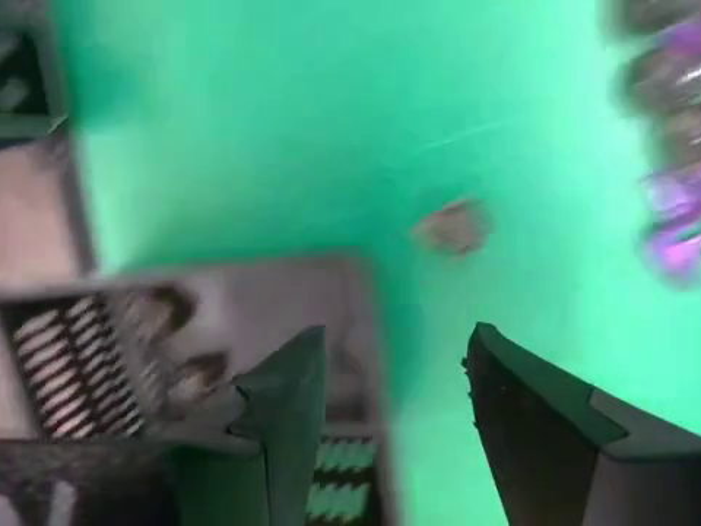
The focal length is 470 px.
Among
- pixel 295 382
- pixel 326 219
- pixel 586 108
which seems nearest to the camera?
pixel 295 382

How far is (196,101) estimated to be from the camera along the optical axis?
19.7 centimetres

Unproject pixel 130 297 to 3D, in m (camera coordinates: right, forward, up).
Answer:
(-0.102, 0.220, -0.016)

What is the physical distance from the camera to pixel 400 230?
0.192m

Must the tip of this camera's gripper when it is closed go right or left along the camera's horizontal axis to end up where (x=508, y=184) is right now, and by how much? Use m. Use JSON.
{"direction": "right", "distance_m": 0.048}

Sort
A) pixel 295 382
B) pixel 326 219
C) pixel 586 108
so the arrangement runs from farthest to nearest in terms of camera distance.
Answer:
pixel 326 219 → pixel 586 108 → pixel 295 382

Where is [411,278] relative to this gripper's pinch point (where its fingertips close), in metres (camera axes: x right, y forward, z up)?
(0.013, 0.087, 0.013)

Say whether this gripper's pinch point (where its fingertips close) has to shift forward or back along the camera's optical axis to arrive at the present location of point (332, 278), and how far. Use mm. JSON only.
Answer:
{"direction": "forward", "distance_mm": 92}

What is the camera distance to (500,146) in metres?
0.175

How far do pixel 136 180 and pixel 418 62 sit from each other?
13.2 centimetres

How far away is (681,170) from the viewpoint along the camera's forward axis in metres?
0.162

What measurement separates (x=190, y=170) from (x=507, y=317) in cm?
14.7

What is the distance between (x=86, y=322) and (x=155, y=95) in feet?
0.343

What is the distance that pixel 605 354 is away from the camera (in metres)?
0.185

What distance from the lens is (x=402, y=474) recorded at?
220mm

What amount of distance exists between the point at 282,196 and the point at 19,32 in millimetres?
116

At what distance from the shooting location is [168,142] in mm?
204

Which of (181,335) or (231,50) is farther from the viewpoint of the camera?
(181,335)

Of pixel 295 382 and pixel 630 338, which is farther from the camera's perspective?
pixel 630 338

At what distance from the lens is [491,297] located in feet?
0.625

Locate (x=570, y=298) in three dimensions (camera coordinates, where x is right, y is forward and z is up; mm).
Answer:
(85, 183, -14)

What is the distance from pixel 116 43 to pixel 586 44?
18.3cm

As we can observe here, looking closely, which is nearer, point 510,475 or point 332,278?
point 510,475

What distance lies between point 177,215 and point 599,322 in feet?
0.595

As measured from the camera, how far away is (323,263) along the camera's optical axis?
0.201 m

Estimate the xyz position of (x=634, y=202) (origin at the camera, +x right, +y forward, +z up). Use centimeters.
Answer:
(10.2, 16.9, 2.2)

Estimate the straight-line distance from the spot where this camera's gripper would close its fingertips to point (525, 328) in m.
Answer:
0.101
